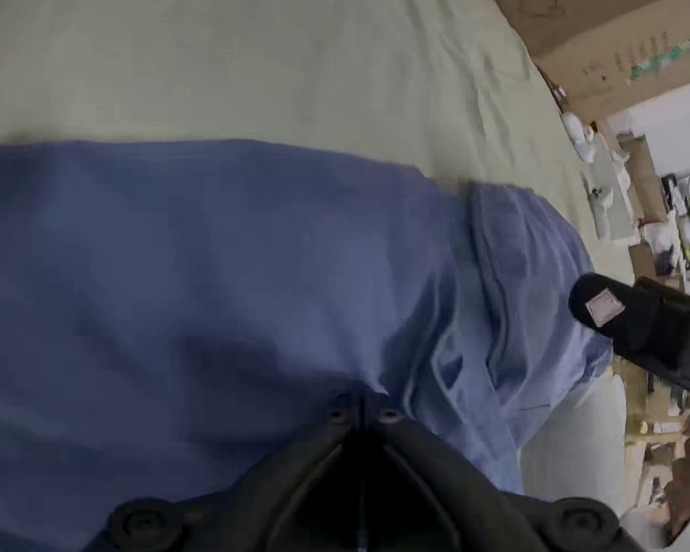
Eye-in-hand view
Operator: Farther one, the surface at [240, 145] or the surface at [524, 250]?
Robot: surface at [524, 250]
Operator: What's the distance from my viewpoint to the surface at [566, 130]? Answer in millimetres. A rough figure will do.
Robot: 497
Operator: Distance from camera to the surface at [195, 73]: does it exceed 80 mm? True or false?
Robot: True.
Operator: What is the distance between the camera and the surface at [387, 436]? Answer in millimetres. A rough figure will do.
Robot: 79
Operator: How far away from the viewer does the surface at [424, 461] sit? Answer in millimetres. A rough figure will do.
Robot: 67
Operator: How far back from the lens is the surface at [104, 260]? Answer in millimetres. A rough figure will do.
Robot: 77
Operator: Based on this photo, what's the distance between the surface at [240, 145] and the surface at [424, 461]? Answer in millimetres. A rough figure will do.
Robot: 120
